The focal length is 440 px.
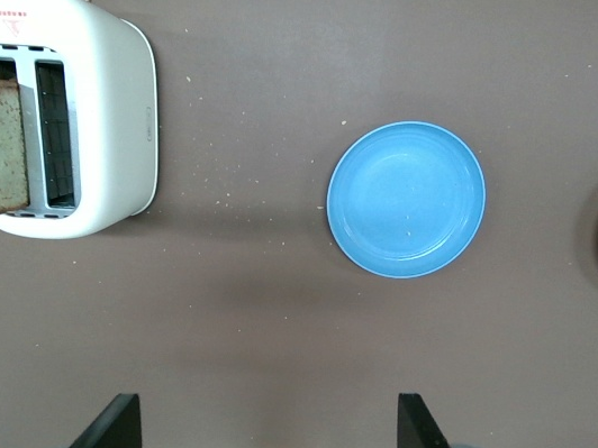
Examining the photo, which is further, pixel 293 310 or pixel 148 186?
pixel 293 310

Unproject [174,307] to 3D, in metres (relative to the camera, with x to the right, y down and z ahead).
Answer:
(-0.172, 0.115, 0.599)

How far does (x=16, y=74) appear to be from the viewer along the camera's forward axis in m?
0.403

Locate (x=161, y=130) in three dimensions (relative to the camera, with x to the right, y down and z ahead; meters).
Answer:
(-0.172, -0.116, 0.545)

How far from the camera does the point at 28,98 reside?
385 millimetres

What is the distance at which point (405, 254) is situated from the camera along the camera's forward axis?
572 millimetres

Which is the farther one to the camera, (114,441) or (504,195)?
(504,195)

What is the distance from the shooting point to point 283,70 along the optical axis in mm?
531

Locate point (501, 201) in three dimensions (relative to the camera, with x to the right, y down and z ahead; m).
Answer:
(0.265, -0.029, 0.569)

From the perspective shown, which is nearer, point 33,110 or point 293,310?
point 33,110

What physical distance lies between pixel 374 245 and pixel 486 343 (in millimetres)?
224

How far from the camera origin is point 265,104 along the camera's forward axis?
54.0 centimetres

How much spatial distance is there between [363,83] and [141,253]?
361 millimetres

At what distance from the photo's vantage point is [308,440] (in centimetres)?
64.9

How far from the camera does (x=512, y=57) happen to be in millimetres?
530

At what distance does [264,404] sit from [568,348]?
0.448 m

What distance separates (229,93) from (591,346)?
2.007 feet

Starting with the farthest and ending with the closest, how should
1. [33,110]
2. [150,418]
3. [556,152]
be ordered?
[150,418] > [556,152] > [33,110]

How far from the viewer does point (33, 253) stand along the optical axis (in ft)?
1.906

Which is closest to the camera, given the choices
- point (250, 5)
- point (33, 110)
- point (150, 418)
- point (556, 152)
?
point (33, 110)

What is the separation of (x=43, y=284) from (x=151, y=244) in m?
0.165

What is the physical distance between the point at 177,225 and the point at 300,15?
0.301 m

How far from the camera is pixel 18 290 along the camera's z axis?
593mm
